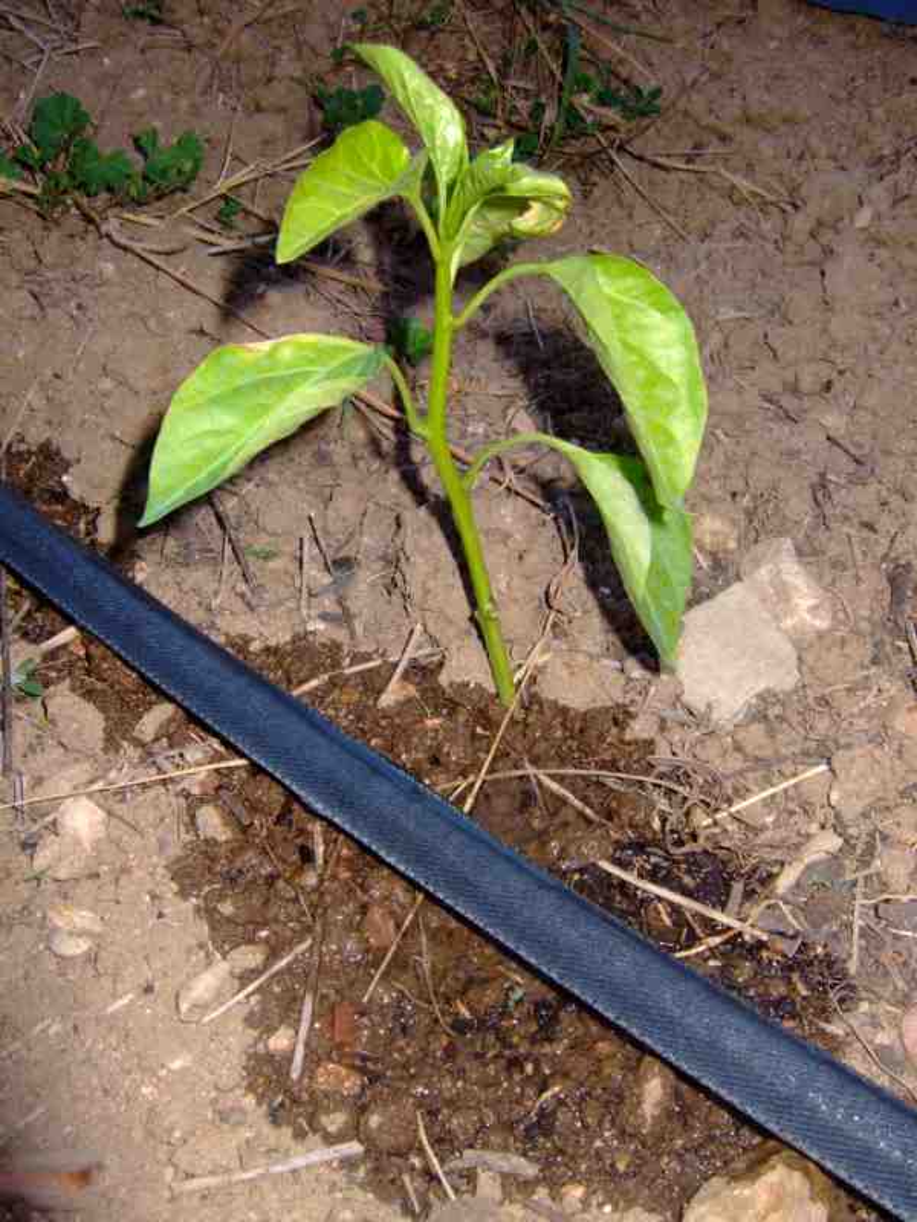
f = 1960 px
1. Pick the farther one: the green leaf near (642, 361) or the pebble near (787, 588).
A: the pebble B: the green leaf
A
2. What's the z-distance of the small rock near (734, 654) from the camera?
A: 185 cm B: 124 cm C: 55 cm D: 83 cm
C
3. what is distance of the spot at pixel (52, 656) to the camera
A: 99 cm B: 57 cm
B
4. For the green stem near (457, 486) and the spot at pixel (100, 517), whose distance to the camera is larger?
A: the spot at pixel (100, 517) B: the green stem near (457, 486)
A
